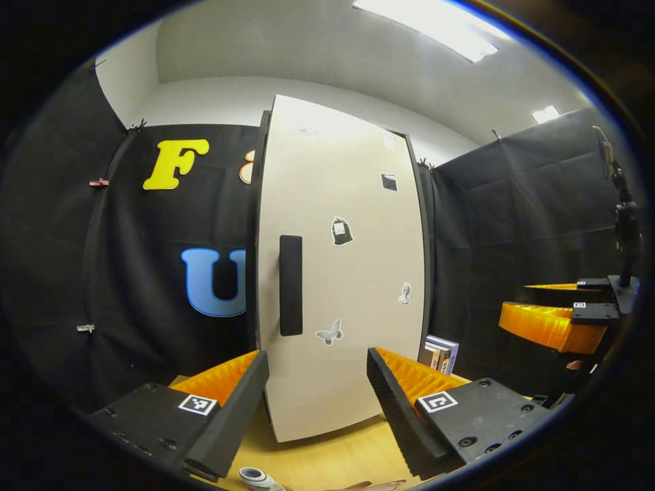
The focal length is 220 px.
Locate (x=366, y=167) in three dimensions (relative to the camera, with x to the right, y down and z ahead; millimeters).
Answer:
(81, -179, 411)

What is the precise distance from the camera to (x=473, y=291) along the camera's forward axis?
102.3cm

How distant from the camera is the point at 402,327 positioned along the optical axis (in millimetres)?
391

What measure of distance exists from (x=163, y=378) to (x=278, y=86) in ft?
6.970

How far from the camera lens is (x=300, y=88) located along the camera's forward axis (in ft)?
4.158

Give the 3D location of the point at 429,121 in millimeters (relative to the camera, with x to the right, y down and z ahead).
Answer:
(1093, -1466, 1765)

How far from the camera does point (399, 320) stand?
0.389m

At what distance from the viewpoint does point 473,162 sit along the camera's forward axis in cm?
102.1

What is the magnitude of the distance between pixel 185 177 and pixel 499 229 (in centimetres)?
156.0

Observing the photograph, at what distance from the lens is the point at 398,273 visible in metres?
0.401

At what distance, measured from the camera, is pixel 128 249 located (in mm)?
613

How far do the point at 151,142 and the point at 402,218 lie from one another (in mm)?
1183

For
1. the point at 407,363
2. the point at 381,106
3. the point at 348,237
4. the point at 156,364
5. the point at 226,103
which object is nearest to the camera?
the point at 407,363

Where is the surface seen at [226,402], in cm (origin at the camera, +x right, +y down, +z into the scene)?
(-4.5, 8.3, 6.9)

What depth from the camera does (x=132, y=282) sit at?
60.2 centimetres

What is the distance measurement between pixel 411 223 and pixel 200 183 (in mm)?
843

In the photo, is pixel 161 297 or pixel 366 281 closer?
pixel 366 281

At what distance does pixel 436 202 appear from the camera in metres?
1.333

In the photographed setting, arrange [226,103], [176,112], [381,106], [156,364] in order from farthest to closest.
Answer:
[381,106] > [226,103] > [176,112] > [156,364]

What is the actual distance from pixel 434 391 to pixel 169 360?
1.007m

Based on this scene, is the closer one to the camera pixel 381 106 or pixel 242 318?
pixel 242 318

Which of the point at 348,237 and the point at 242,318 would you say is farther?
the point at 242,318

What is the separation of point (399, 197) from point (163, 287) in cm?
87.8
